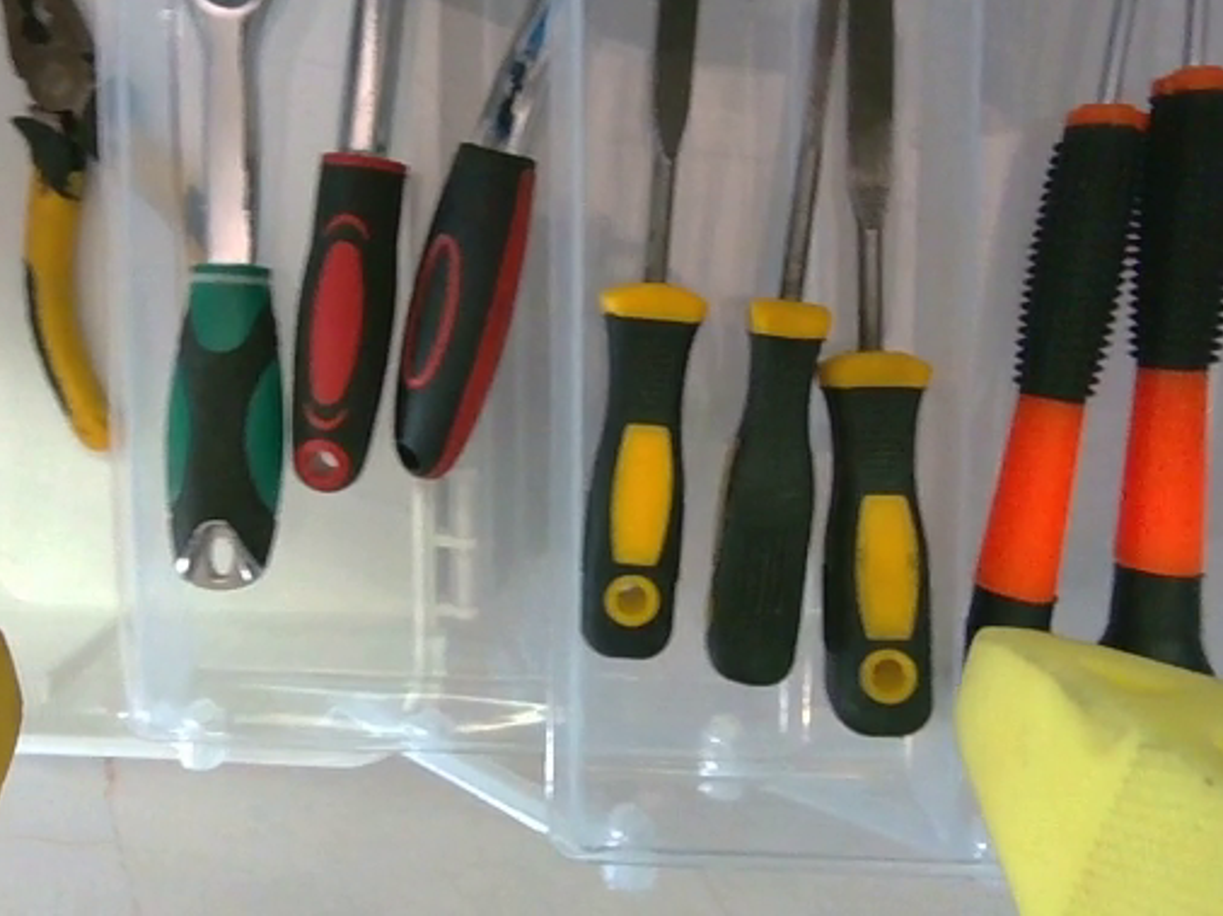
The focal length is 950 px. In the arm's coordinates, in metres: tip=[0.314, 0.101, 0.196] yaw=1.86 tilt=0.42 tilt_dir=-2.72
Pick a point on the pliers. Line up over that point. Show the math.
Pliers: at (56, 240)
Spot straight below the gripper: (521, 418)
Gap right in the image: about -0.134 m
Gap up in the image: about 0.051 m
Image right, in the arm's axes = (cos(yaw), sin(yaw)) = (cos(1.86), sin(1.86)) = (-0.285, 0.958)
Image up, in the arm's axes = (-sin(yaw), cos(yaw)) = (-0.958, -0.285)
Move = gap right * image right + gap up * image up = -0.134 * (-0.285, 0.958) + 0.051 * (-0.958, -0.285) = (-0.011, -0.143) m
Goal = tip + move = (0.314, 0.101) + (-0.011, -0.143) = (0.303, -0.042) m
Distance to move = sqrt((-0.011)^2 + (-0.143)^2) = 0.143 m
Lined up to begin with (within 0.02 m)? 0.143 >= 0.02, so no
